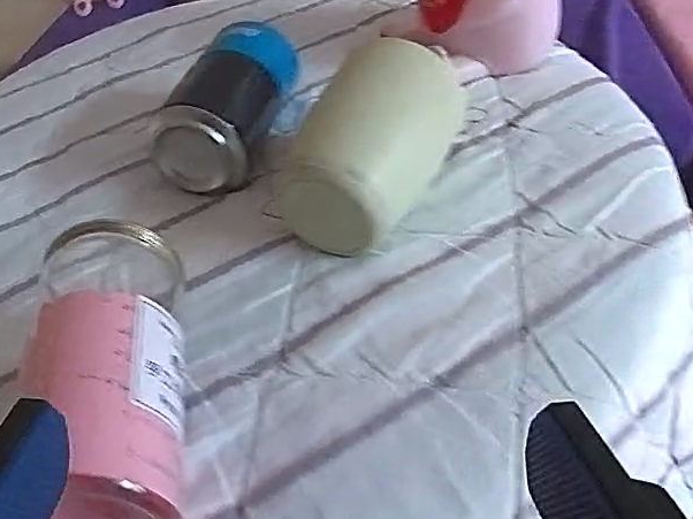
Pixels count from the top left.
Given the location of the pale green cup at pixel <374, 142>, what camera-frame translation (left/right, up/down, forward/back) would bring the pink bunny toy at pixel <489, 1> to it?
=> Left by 92 millimetres, then down by 109 millimetres, then back by 107 millimetres
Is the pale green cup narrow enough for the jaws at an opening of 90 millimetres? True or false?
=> True
